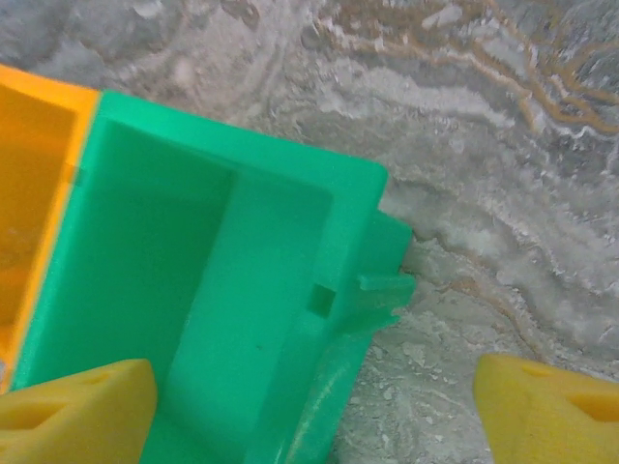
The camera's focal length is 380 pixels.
> I'd like the distance from the camera to the spot at pixel x=309, y=217. [millimetres]
178
> Compare the spot at pixel x=305, y=349 with the green bin at x=193, y=290: which one is closer to the camera?
spot at pixel x=305, y=349
> In this picture, how far from the camera is the spot at pixel x=556, y=381? [millimetres]
74
> Determine the distance from the spot at pixel x=309, y=217 to the green bin at x=193, y=290. [millimetres]
77
> What's the depth of the spot at pixel x=429, y=167 in this frame? [millimetres]
158
